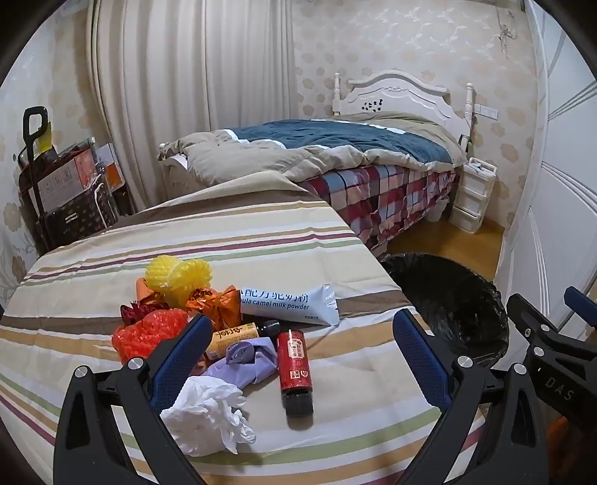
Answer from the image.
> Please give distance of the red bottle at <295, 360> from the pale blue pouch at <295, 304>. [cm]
around 5.3 cm
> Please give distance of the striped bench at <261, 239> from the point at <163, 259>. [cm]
around 14.9 cm
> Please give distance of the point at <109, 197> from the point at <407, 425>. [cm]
around 174.7 cm
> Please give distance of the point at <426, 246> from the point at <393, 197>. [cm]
around 71.4 cm
